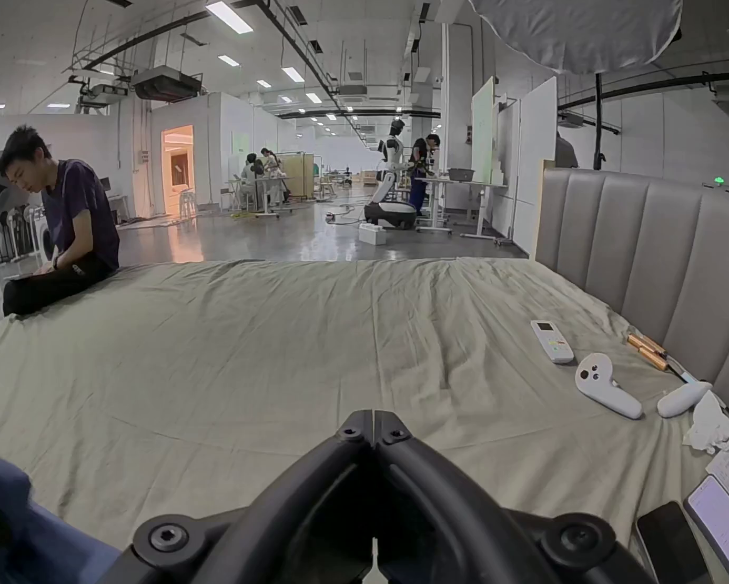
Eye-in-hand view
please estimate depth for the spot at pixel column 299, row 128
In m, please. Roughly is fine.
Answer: 6.7 m
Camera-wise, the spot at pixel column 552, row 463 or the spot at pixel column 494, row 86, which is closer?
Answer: The spot at pixel column 552, row 463
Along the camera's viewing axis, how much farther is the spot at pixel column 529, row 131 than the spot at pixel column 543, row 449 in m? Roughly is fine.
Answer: 2.2 m
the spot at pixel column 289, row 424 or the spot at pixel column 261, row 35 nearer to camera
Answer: The spot at pixel column 289, row 424
